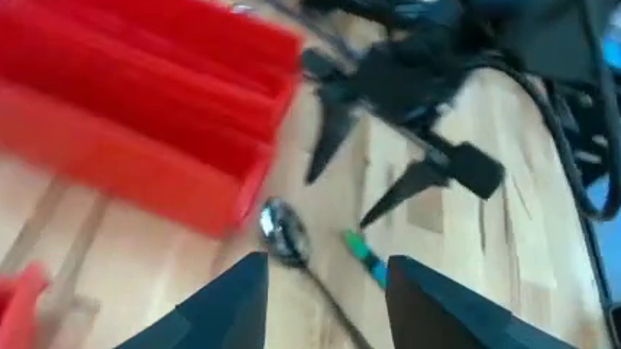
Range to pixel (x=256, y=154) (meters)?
Approx. 0.45 meters.
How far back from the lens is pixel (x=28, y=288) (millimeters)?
Approx. 291 millimeters.
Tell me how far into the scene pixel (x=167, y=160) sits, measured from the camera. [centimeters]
Approx. 35 centimeters.
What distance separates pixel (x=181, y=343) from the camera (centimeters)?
Approx. 6 centimeters.
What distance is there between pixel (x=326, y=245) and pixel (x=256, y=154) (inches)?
Approx. 4 inches.
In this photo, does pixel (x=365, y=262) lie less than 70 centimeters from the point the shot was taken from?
Yes.
